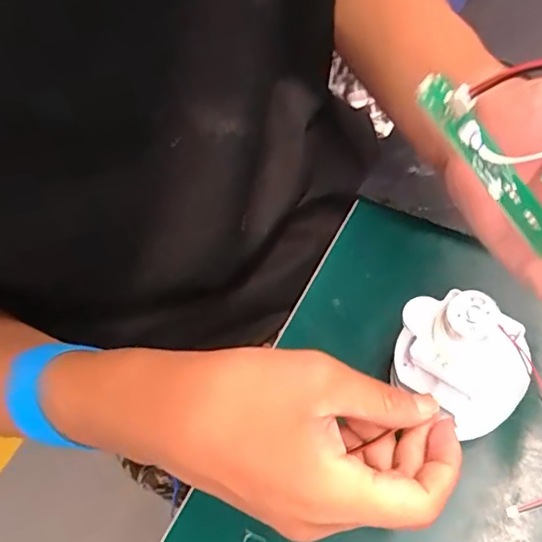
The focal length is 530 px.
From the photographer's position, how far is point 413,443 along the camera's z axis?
22.2cm

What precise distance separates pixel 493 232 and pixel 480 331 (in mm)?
51

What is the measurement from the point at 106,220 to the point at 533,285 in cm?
22.4

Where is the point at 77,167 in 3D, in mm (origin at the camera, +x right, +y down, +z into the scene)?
(-94, -48, 310)

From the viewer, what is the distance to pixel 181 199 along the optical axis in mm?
313

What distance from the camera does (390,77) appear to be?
0.981 ft

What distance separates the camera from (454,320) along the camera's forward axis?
22.3cm

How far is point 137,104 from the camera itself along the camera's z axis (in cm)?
30.4

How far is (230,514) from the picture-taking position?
0.896 feet

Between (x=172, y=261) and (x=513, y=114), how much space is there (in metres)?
0.199

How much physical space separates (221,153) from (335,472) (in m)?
0.187

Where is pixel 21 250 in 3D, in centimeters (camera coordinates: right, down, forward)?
(-12.2, -0.5, 30.5)

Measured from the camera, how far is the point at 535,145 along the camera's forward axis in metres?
0.216

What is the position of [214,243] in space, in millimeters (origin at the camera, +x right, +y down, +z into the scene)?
(-29, -12, 332)

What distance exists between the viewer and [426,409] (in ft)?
0.734

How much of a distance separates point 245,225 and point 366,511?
204mm

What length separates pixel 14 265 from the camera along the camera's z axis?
11.99 inches
